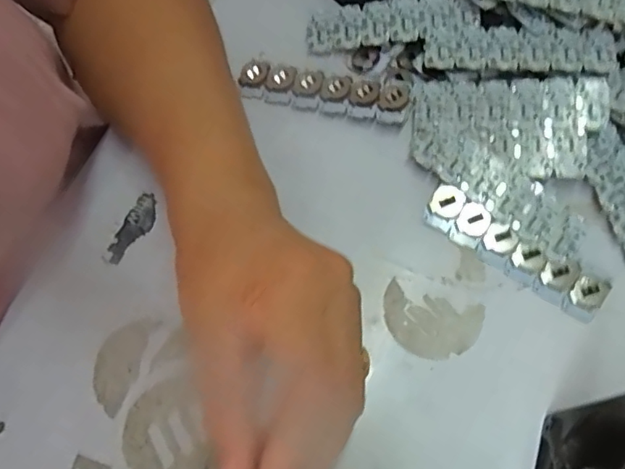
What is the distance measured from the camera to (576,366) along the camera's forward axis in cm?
29.9

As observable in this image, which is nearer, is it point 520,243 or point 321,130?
point 520,243

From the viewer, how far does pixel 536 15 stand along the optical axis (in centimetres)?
33.9

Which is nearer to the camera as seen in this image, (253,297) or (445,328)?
(253,297)

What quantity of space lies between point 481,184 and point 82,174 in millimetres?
232

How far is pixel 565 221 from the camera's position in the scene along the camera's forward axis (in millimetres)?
313

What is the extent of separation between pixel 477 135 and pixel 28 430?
0.288m

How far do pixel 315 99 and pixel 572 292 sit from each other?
188 millimetres

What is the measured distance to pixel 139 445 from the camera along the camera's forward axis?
28.6 cm

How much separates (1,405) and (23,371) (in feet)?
0.064

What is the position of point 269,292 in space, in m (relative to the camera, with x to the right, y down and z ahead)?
(-0.016, 0.021, 0.210)

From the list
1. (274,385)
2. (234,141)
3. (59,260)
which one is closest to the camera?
(274,385)

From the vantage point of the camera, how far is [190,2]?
12.99 inches

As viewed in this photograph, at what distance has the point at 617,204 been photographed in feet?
1.060

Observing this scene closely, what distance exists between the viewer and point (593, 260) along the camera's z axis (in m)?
0.312

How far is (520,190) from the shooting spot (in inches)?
12.70

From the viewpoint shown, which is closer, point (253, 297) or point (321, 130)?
point (253, 297)

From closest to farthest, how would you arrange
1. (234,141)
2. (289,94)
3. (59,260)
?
(234,141) → (59,260) → (289,94)

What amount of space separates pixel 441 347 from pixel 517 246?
2.81 inches

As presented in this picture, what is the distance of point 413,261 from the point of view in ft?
1.068

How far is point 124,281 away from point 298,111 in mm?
145

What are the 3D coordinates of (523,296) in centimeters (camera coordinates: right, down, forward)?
(11.6, 3.4, 31.3)

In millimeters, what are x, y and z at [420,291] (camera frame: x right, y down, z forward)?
(60, 32, 319)
